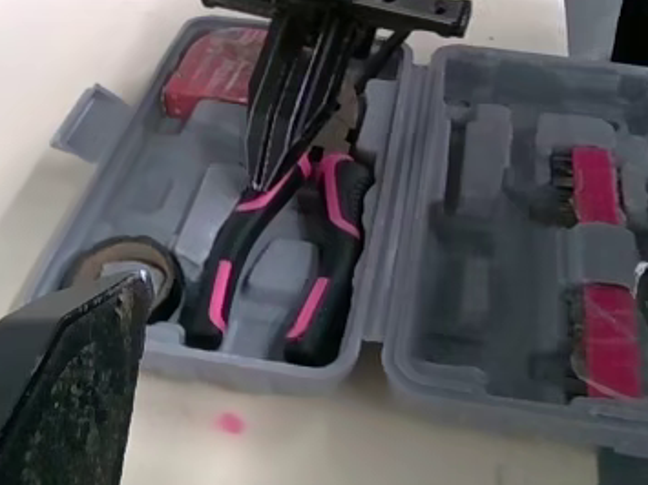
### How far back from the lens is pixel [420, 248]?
Roughly 27.1 cm.

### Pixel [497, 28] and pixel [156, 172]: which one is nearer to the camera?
Looks like pixel [156, 172].

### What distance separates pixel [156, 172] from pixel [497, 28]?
Around 20.9 cm, point to point.

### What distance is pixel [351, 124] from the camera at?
Looks like 31.0 cm.

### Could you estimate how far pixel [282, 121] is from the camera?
Roughly 27.9 cm.

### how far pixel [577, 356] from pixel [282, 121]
13.8 cm or so.

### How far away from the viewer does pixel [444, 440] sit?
It's roughly 24.4 cm from the lens.

